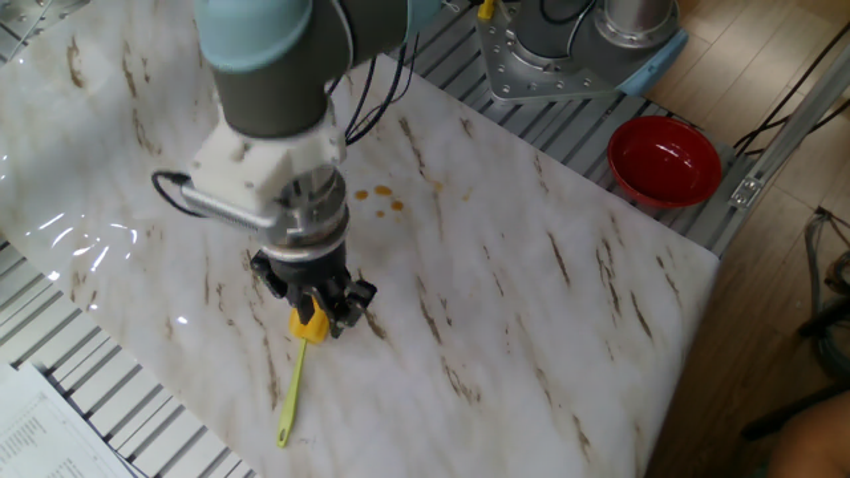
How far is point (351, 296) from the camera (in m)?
0.604
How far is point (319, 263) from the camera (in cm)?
55.6
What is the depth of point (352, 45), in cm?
43.9
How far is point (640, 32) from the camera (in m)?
0.817
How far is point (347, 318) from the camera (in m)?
0.626
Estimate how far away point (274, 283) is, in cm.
64.5
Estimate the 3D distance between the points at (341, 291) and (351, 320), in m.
0.032
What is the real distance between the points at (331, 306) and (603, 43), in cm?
54.3
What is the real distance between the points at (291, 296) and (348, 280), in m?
0.087
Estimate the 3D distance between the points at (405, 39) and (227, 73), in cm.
14.8
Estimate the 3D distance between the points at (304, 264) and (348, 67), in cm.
18.6
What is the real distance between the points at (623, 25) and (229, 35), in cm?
60.2
